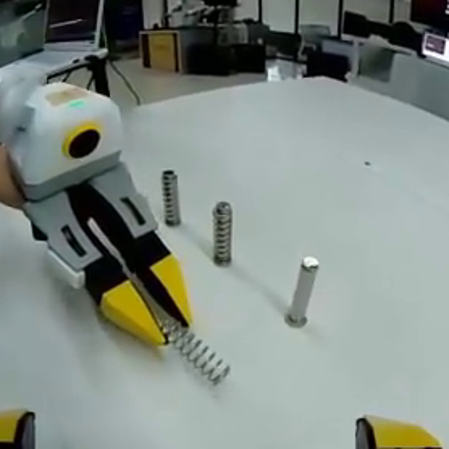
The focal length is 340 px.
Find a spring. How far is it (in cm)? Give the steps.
Location: (180, 336)
Edges: (162, 321), (223, 377)
Size in pixels = sqrt((223 - 162)^2 + (377 - 321)^2) = 83 px
Real size: about 5.4 cm
Depth = focal length * real size / size in pixels = 340 * 5.4 / 83 = 22.1 cm
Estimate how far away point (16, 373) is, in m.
0.225
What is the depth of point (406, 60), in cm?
80.0
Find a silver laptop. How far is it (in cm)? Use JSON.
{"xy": [75, 2], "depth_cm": 51.0}
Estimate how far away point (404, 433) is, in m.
0.084
